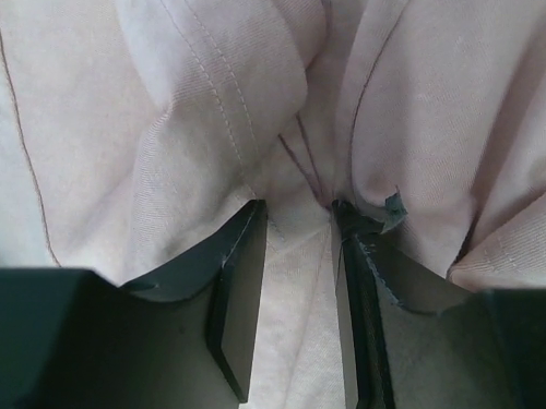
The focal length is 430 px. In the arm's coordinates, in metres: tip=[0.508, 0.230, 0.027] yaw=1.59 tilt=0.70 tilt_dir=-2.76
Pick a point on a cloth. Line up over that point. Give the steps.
Cloth: at (168, 61)
Going straight down, the gripper lands at: (297, 213)
Offset right in the image ~ -0.023 m
Offset up in the image ~ 0.051 m
Image right, in the arm's axes = (cos(yaw), sin(yaw)) = (cos(1.59), sin(1.59)) = (-0.019, 1.000)
Image up, in the arm's axes = (-sin(yaw), cos(yaw)) = (-1.000, -0.019)
Move = offset right * image right + offset up * image up = -0.023 * (-0.019, 1.000) + 0.051 * (-1.000, -0.019) = (-0.051, -0.024) m
Target = tip + move = (0.508, 0.230) + (-0.051, -0.024) = (0.457, 0.206) m
Length of the move = sqrt((-0.051)**2 + (-0.024)**2) = 0.056 m
Lined up before the move (within 0.02 m)? 0.056 >= 0.02, so no
